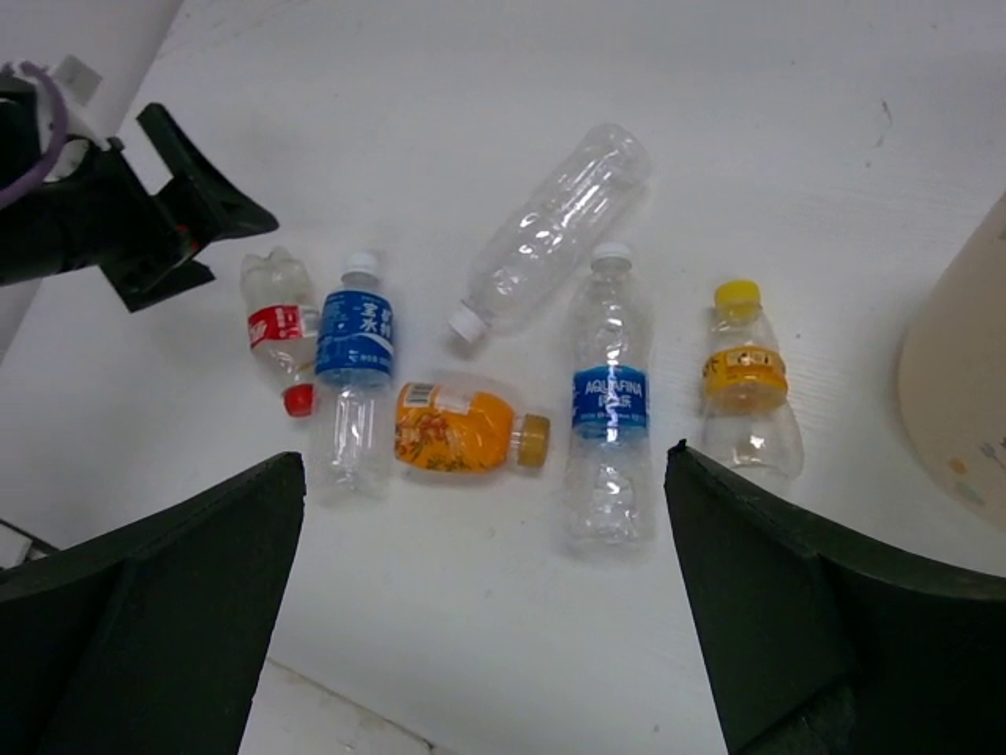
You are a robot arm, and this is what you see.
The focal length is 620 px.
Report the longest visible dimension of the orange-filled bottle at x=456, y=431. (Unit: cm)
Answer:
11.3 cm
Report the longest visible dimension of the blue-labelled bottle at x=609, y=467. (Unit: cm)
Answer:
22.8 cm
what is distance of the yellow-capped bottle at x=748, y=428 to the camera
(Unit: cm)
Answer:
41.9 cm
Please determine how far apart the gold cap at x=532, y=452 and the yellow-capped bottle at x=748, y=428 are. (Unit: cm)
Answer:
15.3 cm
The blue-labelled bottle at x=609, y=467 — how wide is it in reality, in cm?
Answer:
5.0 cm
